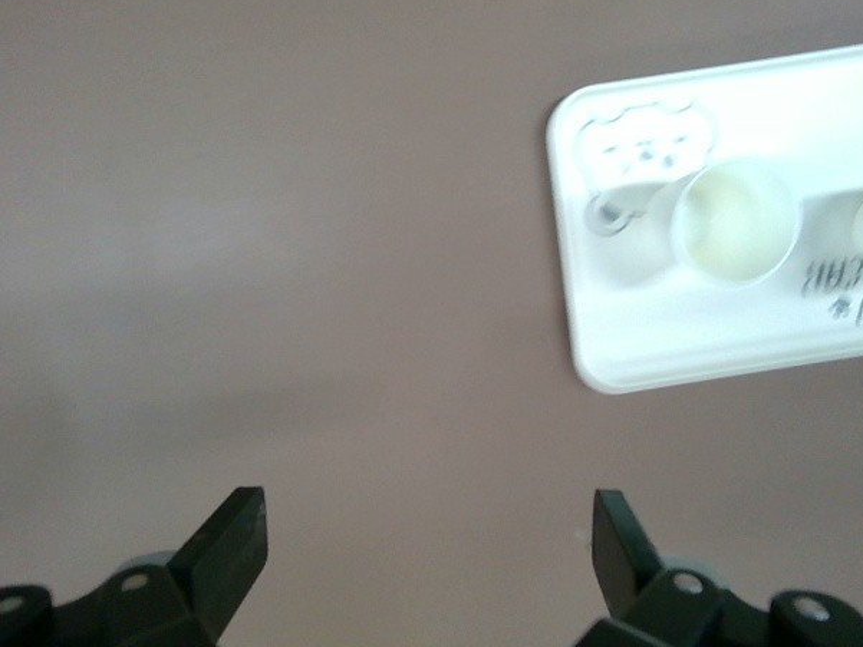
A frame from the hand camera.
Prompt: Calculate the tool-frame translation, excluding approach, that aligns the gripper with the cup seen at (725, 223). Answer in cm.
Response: Shift 20.3 centimeters right and 10.4 centimeters up.

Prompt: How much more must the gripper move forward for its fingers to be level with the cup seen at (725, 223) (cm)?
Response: 25.5 centimeters from the fingertips.

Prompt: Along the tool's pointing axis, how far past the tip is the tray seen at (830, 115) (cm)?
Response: Approximately 25.0 centimeters.

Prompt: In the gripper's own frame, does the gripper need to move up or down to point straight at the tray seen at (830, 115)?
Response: Go up.

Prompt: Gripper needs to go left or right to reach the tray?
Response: Right for the tray.

